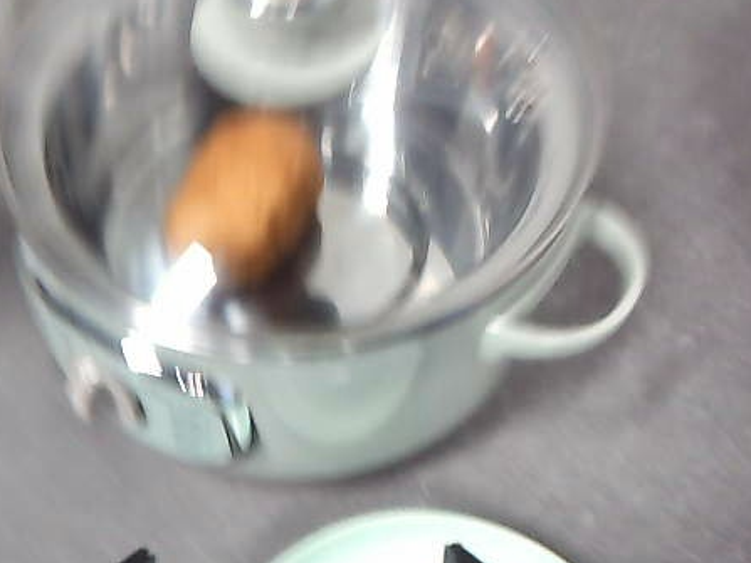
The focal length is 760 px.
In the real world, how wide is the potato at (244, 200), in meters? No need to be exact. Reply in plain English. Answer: For the potato at (244, 200), the width is 0.06m.
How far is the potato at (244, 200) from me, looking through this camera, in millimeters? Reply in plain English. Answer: Seen from the camera, the potato at (244, 200) lies at a depth of 331mm.
